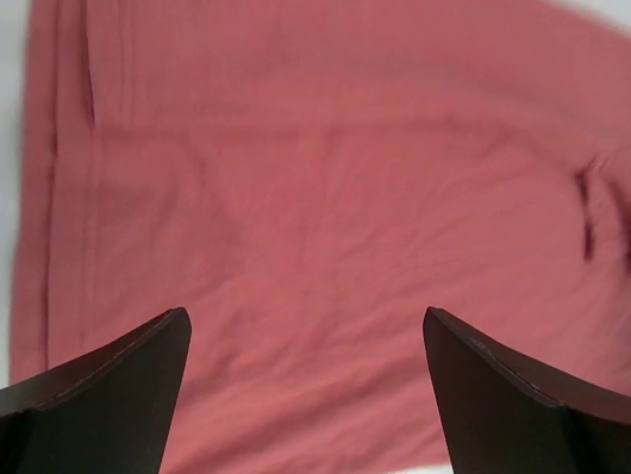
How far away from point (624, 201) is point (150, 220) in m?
0.39

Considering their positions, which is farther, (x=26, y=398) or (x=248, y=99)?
(x=248, y=99)

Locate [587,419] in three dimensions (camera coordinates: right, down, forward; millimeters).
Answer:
(37, 25, 62)

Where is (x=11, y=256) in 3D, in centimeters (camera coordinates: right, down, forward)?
(-14.2, 0.9, 21.4)

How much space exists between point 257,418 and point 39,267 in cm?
15.1

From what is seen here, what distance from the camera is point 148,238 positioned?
0.24 metres

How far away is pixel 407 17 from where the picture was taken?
295mm

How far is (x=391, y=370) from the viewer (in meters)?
0.33

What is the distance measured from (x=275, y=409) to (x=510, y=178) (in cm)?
24.1

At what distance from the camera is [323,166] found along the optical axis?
283 millimetres

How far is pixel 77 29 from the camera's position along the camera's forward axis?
0.21 meters

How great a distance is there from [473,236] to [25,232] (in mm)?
286

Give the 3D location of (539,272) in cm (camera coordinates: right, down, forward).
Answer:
(18.7, 3.0, 38.9)

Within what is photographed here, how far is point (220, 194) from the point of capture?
0.841ft

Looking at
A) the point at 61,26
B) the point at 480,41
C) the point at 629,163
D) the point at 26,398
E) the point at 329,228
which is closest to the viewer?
the point at 26,398

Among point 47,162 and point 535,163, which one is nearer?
point 47,162

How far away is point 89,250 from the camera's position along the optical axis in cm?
22.8

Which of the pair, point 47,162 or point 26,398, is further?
point 47,162

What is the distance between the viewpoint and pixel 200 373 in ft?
0.86

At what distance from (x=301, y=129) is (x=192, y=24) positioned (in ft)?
0.26

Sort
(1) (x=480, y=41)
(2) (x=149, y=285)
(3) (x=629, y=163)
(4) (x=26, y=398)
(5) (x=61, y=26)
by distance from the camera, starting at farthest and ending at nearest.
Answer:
(3) (x=629, y=163)
(1) (x=480, y=41)
(2) (x=149, y=285)
(5) (x=61, y=26)
(4) (x=26, y=398)

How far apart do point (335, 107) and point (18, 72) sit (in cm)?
16.1

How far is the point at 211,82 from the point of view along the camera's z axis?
9.69 inches
